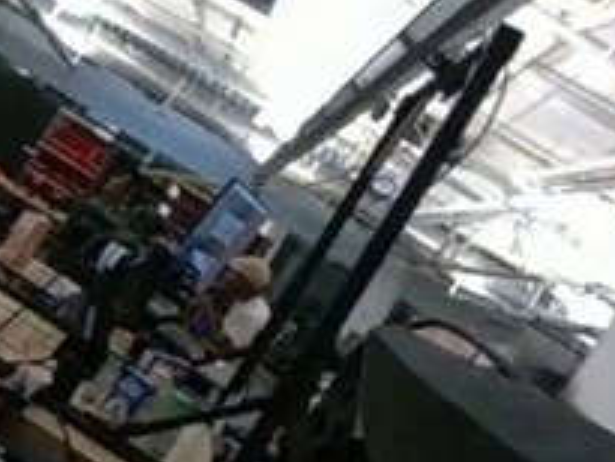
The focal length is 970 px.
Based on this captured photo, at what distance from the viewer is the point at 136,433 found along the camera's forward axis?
1.811 m

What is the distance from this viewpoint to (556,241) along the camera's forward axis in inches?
227.34

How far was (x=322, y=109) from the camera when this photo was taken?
200.42 inches

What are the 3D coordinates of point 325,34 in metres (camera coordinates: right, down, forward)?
(0.069, -1.061, 5.371)

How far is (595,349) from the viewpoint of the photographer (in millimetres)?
5479

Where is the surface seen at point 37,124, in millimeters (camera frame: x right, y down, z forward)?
(-1597, -632, 5573)

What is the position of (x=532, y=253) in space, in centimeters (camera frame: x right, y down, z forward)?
(118.8, 11.9, 578.9)

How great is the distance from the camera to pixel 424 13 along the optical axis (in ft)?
11.894

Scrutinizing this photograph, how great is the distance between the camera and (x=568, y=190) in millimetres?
5489

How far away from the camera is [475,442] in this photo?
0.088 metres

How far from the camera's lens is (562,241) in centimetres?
577.5

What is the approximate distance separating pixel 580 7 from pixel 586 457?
4.345m

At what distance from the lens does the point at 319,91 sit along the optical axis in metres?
5.376

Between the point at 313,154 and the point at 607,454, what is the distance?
5.427m
